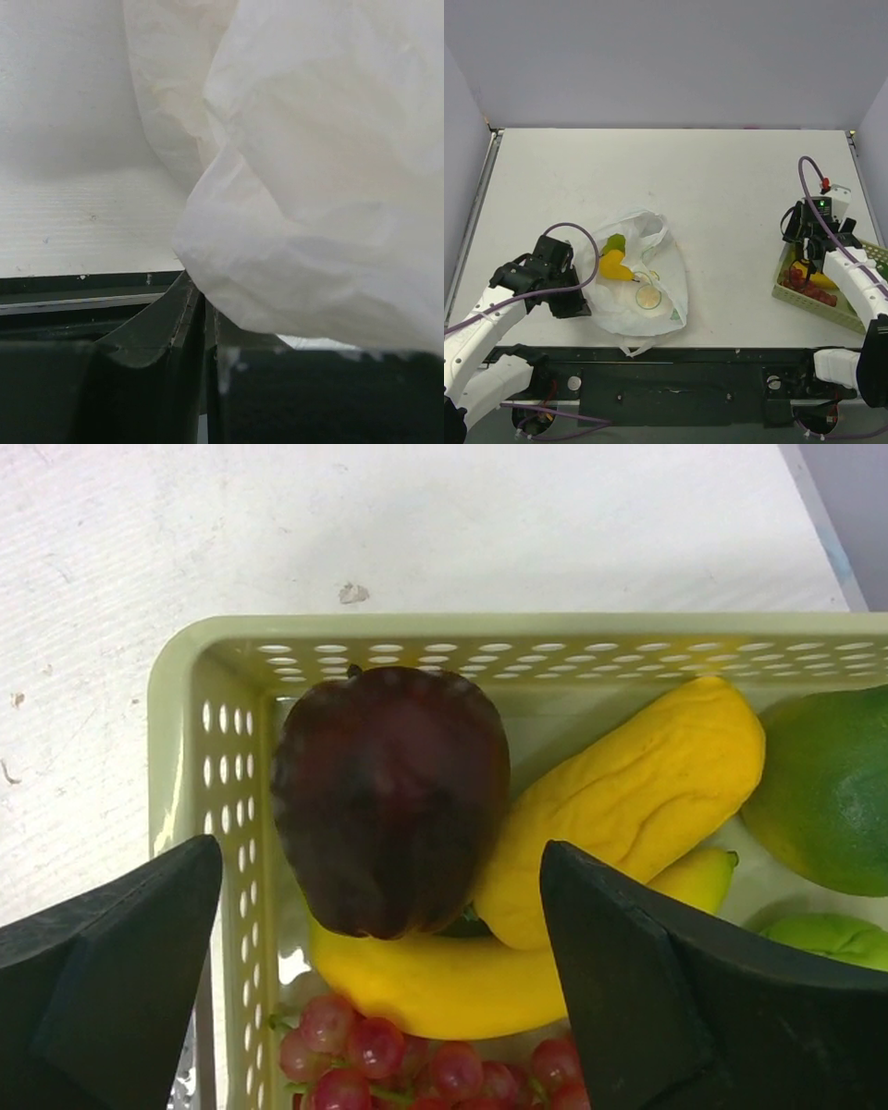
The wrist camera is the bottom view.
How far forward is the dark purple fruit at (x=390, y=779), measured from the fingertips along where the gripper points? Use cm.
About 2.1 cm.
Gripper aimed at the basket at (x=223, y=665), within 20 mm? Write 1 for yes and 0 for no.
0
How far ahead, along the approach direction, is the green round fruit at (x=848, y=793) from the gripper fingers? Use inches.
Approximately 1.3 in.
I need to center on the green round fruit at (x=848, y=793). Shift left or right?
Confirmed: right.
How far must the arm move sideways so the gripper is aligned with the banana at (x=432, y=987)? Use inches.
0.7 in right to line up with the banana at (x=432, y=987).
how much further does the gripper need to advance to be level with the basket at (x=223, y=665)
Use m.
That'd be 0.046 m.
